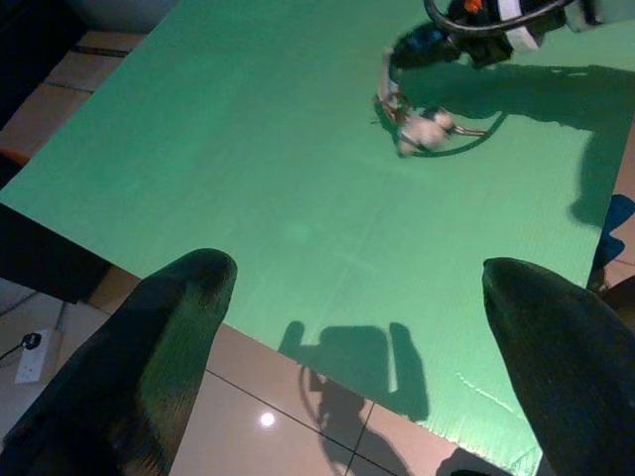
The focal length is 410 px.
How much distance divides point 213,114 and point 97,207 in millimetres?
162

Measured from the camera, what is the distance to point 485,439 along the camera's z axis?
260 mm

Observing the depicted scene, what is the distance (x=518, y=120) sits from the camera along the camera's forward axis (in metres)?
0.354

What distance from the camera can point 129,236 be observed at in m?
0.404

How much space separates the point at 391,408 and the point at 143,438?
25.0 cm

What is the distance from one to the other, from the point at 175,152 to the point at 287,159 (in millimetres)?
135

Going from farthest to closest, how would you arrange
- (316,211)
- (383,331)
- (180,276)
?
1. (316,211)
2. (383,331)
3. (180,276)

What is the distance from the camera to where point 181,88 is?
0.495 meters

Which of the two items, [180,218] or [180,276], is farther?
[180,218]

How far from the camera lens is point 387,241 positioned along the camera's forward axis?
33.6 centimetres

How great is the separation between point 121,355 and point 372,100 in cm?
38.9

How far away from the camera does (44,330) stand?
0.964 meters

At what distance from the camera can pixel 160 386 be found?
0.213ft

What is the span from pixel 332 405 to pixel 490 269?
780mm

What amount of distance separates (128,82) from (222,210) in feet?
0.892

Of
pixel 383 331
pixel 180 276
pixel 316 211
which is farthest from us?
pixel 316 211

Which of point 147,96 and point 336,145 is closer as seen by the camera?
point 336,145

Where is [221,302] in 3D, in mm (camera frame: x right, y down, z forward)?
(-23, 15, 97)

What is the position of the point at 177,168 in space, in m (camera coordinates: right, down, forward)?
(-0.153, -0.076, 0.432)

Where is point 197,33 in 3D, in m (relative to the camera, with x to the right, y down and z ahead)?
(-0.164, -0.276, 0.539)

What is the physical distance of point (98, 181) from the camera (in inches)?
17.77

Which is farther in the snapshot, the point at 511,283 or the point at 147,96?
the point at 147,96

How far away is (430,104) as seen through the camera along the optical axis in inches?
15.21
